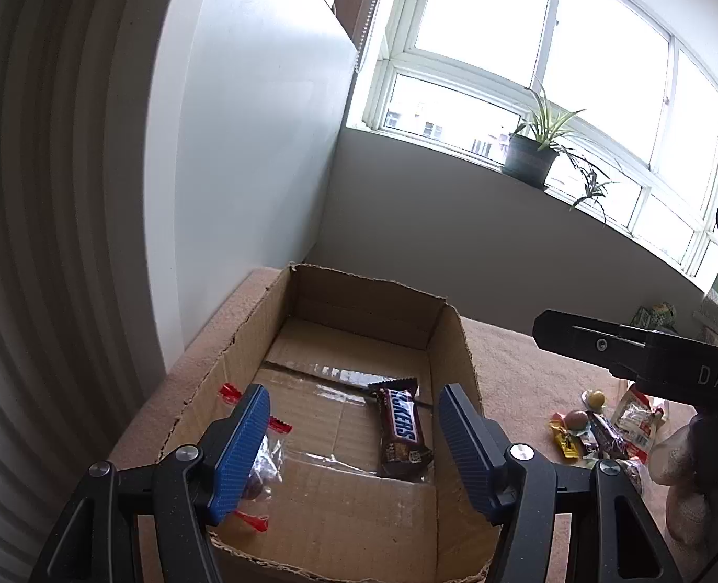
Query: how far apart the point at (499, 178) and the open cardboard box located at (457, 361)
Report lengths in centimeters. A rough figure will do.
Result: roughly 64 centimeters
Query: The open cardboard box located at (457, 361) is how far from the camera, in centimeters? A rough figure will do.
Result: roughly 25 centimeters
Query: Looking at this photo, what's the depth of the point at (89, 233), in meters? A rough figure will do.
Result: roughly 0.17 meters
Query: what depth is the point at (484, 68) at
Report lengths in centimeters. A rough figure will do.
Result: roughly 117 centimeters
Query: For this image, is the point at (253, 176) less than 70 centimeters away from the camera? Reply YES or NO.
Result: YES
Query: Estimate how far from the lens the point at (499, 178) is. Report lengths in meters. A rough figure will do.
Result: roughly 0.73 meters
